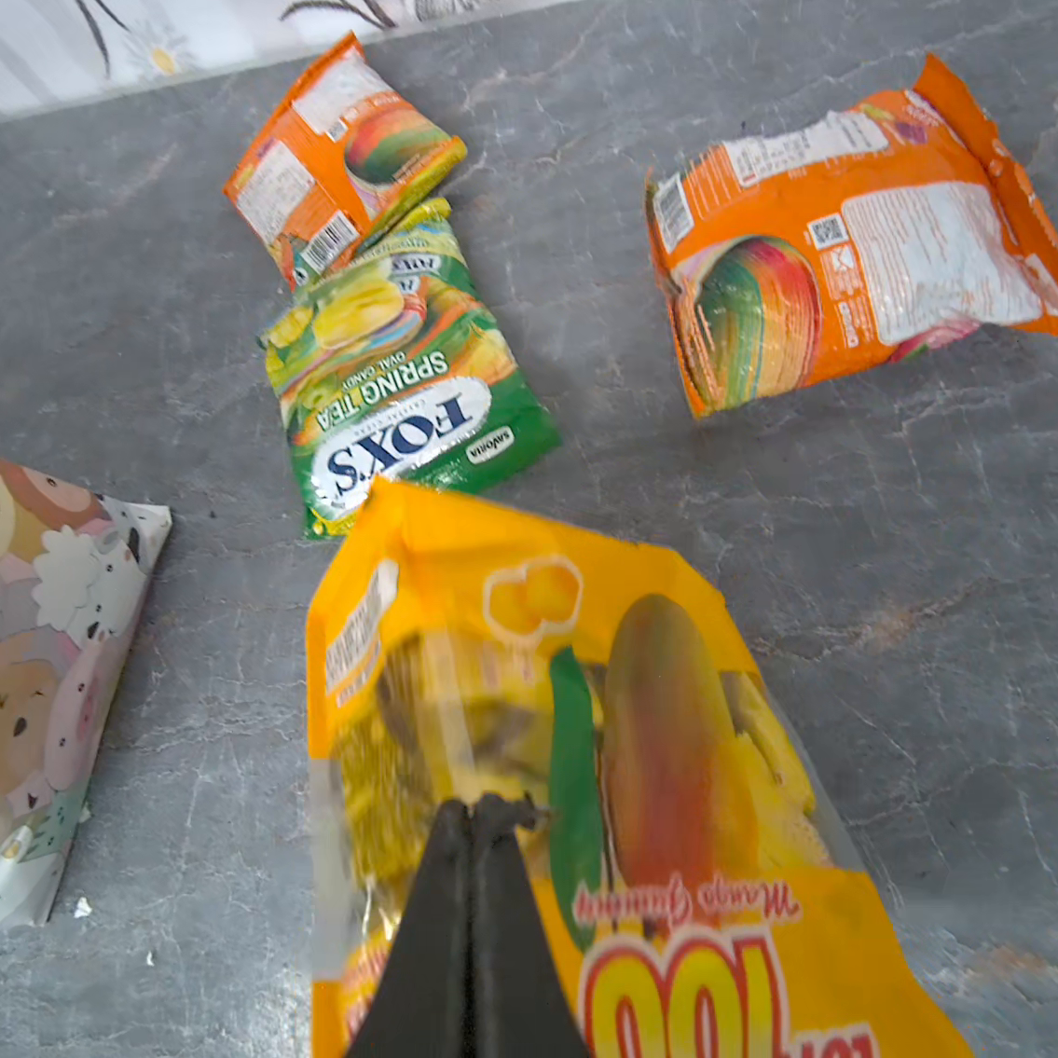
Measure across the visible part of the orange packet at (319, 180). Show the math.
Actual size: about 12.0 cm
Edge pixels: (260, 240), (403, 97)
Size in the image = sqrt((403 - 260)^2 + (240 - 97)^2) = 202 px
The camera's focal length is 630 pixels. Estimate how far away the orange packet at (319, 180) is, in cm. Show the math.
Distance from the camera = focal length * actual size / size in the image = 630 * 12.0 / 202 = 37.4 cm
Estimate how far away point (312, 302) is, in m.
0.35
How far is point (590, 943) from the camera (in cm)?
10.4
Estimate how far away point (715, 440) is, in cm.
28.2
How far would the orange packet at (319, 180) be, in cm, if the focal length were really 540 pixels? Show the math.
Distance from the camera = focal length * actual size / size in the image = 540 * 12.0 / 202 = 32.1 cm
